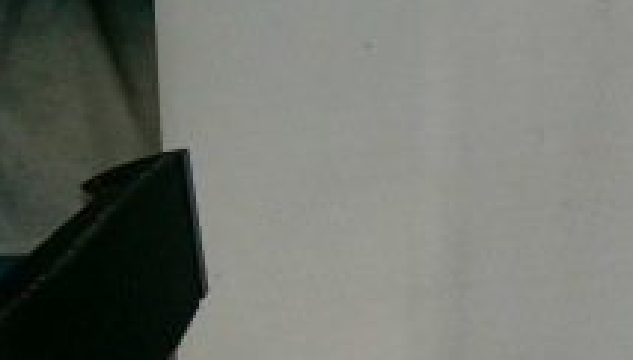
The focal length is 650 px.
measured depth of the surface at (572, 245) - 263 mm.
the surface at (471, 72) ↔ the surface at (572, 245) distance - 85 mm.
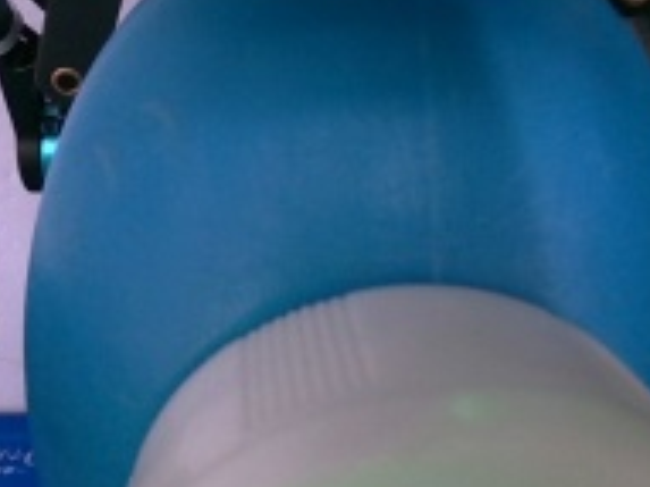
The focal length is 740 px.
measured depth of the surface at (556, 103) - 64 mm.
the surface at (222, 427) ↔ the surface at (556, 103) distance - 38 mm.
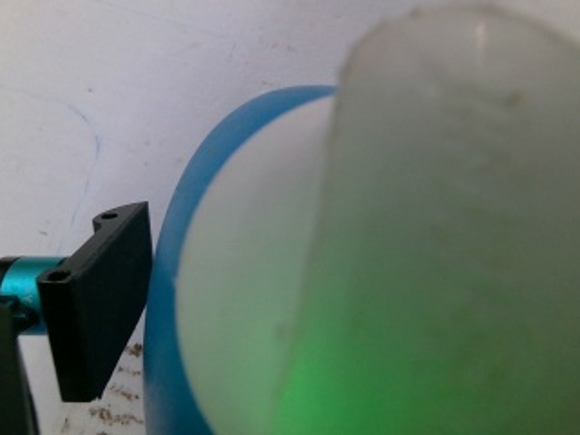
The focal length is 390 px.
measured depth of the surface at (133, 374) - 198 mm.
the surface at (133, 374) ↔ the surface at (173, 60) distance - 181 mm.
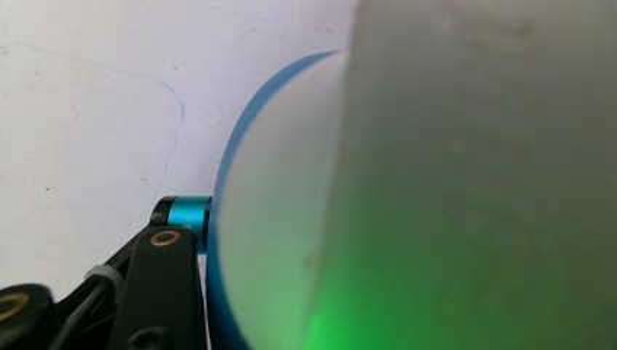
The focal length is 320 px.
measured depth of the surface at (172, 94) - 239 mm.
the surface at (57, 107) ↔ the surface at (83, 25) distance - 70 mm.
